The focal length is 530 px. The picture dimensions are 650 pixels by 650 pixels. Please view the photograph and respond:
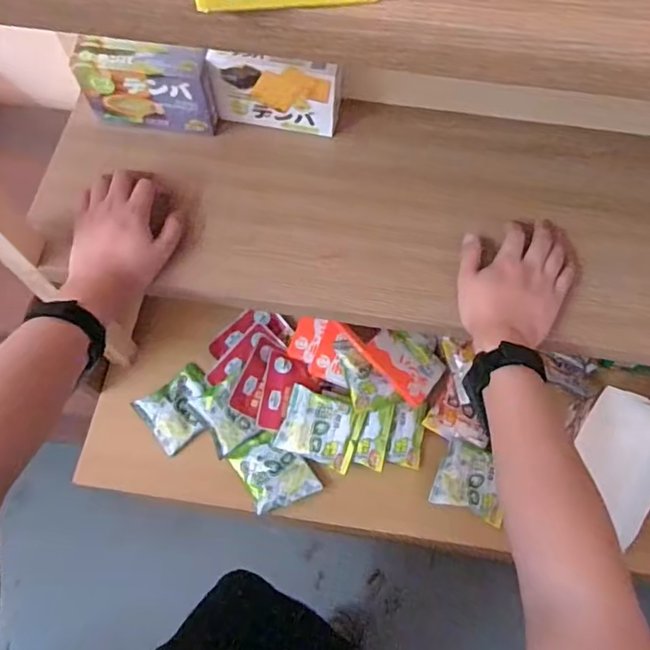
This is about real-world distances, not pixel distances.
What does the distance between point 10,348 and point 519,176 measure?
1.858 feet

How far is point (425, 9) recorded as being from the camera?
25.8 centimetres

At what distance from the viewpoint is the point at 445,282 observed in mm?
574

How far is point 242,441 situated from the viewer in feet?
2.770

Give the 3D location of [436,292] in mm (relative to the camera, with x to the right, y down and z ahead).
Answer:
(120, -35, 574)

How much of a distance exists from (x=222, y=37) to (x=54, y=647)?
1245 mm

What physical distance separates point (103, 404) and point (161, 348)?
0.127 m

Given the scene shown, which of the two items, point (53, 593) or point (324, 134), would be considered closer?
point (324, 134)

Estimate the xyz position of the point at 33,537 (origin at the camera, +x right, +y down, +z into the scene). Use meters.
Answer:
(-0.587, 0.427, 1.074)

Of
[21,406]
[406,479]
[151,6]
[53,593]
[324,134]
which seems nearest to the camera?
[151,6]

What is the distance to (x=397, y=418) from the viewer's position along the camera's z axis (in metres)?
0.845

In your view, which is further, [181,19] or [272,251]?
[272,251]

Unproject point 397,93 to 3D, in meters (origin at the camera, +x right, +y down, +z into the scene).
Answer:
(0.100, -0.317, 0.731)

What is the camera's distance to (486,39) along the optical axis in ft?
0.863

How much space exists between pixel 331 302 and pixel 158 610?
987 millimetres

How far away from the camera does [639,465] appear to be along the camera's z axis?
78.2 centimetres

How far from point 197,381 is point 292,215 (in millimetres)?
377

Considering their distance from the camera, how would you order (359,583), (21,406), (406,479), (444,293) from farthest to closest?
1. (359,583)
2. (406,479)
3. (444,293)
4. (21,406)

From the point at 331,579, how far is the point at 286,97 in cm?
127.4

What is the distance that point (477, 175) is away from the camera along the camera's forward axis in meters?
0.644

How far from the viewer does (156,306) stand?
0.898 meters

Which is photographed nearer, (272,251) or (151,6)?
(151,6)

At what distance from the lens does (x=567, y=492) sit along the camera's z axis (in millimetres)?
386
